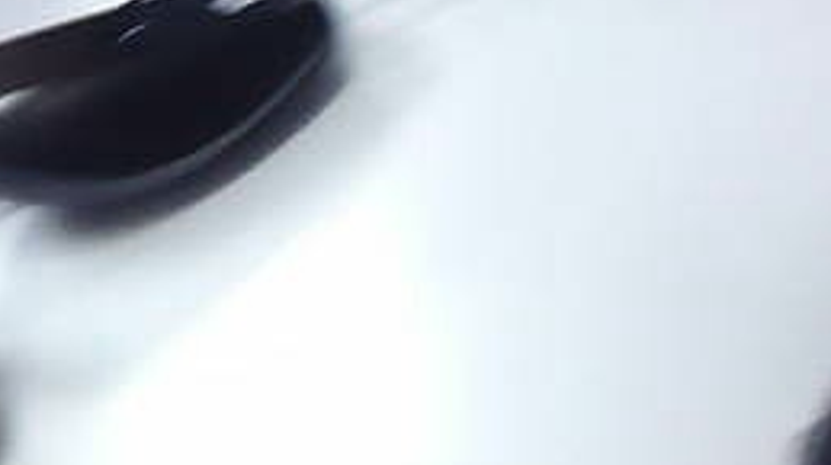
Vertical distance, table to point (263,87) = 1.9cm.
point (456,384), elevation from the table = 0.0cm.
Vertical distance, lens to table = 21.3cm.
